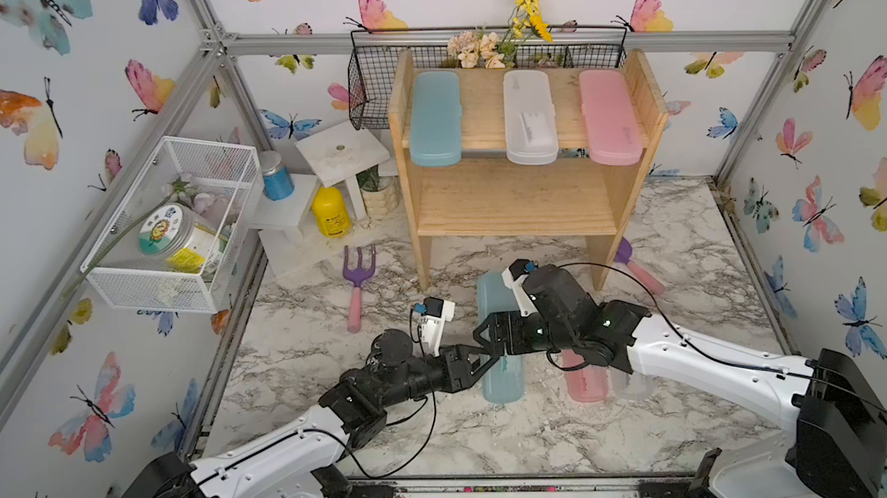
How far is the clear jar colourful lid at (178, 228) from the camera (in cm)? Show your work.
Physical size ≈ 6.9 cm
Endpoints: (177, 252), (179, 204)
Size in pixels = sqrt((179 - 177)^2 + (252 - 204)^2) = 48 px
Focal length ≈ 460 px
Distance from the camera = focal length * physical size / size in pixels = 460 * 6.9 / 48 = 66.1 cm
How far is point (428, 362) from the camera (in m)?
0.702
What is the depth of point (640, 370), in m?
0.562
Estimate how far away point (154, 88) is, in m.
0.818
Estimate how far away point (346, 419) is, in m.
0.603
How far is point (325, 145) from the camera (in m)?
0.980
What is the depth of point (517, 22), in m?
0.851
